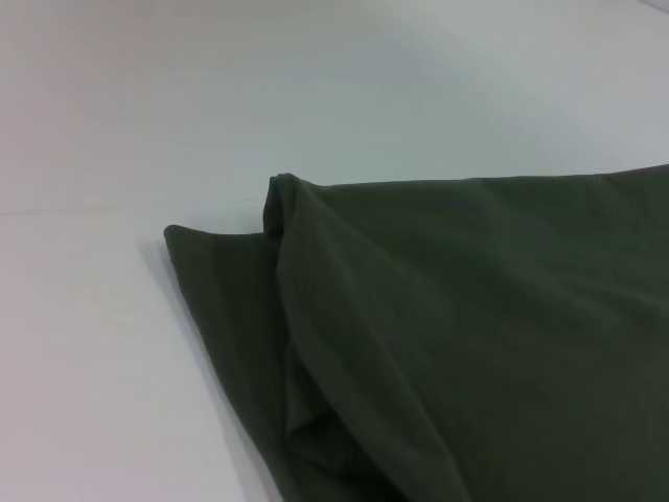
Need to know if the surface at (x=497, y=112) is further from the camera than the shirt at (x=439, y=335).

Yes.

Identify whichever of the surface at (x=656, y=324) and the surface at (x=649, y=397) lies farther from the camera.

The surface at (x=656, y=324).

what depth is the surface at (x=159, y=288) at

29.2cm.

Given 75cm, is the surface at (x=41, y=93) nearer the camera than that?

Yes.

